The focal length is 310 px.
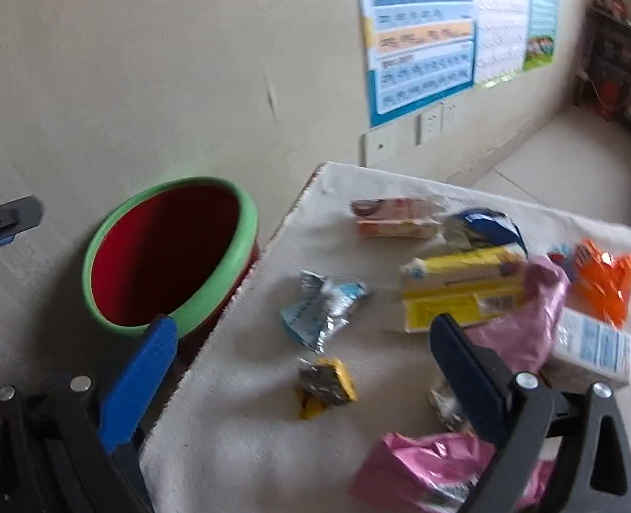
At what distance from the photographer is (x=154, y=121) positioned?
352 millimetres

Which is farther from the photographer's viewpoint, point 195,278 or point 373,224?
point 195,278

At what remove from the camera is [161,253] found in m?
0.465

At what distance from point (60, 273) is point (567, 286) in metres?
0.676

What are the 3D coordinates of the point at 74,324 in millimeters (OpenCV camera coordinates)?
(-467, 146, 463)

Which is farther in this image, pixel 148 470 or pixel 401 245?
pixel 401 245

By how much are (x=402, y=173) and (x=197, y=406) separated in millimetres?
686

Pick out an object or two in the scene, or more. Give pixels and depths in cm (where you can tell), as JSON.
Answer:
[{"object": "poster", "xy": [422, 58], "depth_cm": 53.1}, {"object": "pink packet", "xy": [427, 473], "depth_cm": 15.3}, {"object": "orange wrapper", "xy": [601, 277]}, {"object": "white-clothed table", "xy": [255, 467], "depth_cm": 21.0}, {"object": "pink-and-white box", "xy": [392, 217], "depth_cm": 32.2}, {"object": "small yellow wrapper", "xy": [324, 387], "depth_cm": 20.7}]

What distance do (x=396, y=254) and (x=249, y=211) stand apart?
16.6 centimetres

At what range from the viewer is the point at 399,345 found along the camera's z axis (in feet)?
0.867

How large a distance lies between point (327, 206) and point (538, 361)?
28.9cm

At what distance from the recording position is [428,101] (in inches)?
24.73

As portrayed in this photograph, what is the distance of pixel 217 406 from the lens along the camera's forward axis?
0.244 m

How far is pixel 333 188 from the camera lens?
1.303 feet

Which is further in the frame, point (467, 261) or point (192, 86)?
point (192, 86)

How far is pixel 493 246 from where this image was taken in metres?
0.271

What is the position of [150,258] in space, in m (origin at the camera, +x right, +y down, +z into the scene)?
(-0.264, 0.007, 0.450)

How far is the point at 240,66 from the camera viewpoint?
14.45 inches
